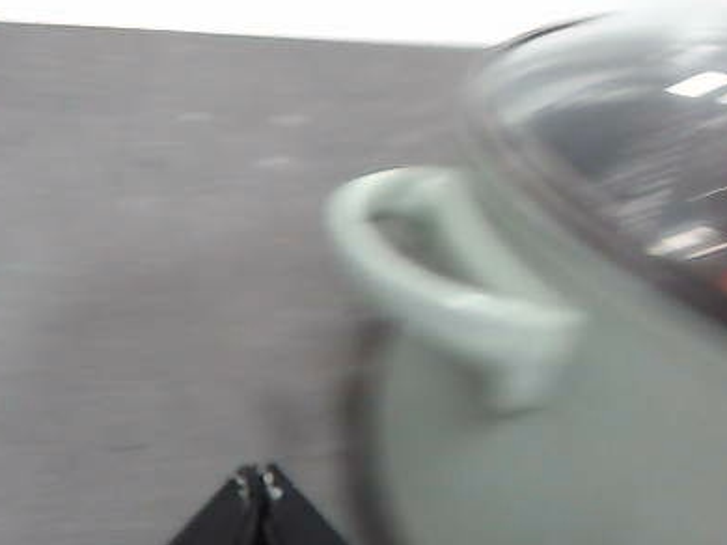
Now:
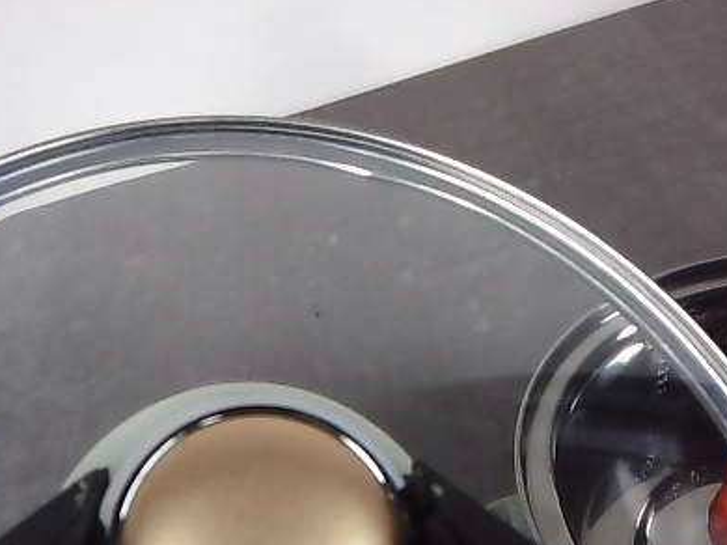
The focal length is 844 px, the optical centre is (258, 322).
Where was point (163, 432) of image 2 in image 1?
moved
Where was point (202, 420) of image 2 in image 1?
moved
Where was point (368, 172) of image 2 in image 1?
moved
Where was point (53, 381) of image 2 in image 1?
out of view
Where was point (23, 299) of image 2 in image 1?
out of view
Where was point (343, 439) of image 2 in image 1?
moved
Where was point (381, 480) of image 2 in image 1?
moved
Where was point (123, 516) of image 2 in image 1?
moved
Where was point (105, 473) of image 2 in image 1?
on the gripper
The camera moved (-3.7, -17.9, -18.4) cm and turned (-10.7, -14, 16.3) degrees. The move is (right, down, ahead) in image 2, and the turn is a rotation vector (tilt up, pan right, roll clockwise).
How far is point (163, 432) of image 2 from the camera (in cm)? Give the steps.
Match in image 1: it moved, so can't triangulate
Depth by eye ≈ 12.0 cm
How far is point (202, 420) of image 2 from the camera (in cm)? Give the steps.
Match in image 1: it moved, so can't triangulate
Depth by eye ≈ 11.8 cm
